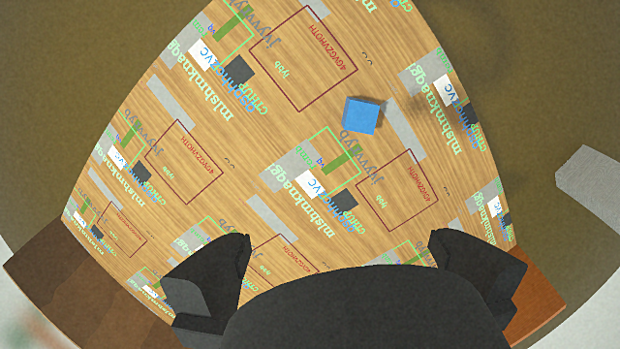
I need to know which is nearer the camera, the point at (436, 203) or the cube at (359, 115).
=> The cube at (359, 115)
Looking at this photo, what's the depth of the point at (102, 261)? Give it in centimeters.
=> 52.9 centimeters
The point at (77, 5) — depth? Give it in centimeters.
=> 88.3 centimeters
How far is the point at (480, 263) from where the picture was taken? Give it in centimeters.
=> 6.3 centimeters
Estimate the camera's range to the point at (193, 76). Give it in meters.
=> 0.355 meters
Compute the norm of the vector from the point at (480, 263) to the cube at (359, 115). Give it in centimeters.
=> 29.3 centimeters
